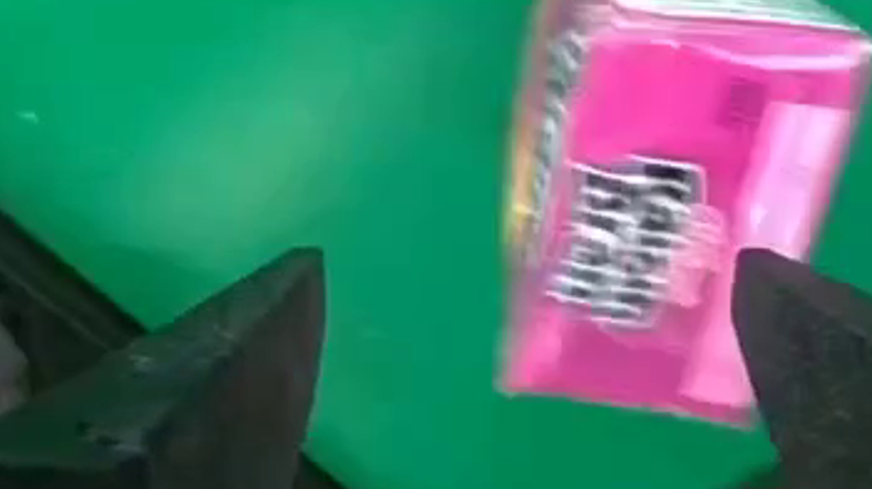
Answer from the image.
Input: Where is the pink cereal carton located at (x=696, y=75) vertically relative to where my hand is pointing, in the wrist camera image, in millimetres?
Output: 25 up
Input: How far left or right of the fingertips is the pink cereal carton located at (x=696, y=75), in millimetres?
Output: 24 right
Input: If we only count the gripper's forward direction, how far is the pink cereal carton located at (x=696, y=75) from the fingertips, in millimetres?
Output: 15
